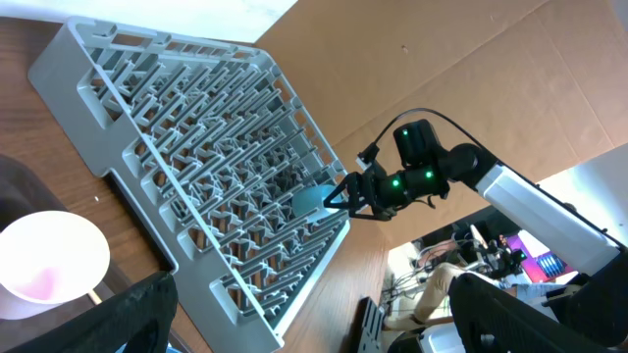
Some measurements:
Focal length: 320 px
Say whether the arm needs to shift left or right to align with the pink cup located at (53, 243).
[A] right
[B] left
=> [B] left
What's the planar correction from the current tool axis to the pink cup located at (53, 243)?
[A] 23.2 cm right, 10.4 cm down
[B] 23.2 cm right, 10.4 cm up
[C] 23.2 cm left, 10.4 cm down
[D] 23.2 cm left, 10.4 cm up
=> [C] 23.2 cm left, 10.4 cm down
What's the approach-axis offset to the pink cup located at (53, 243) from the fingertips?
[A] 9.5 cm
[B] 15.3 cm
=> [B] 15.3 cm
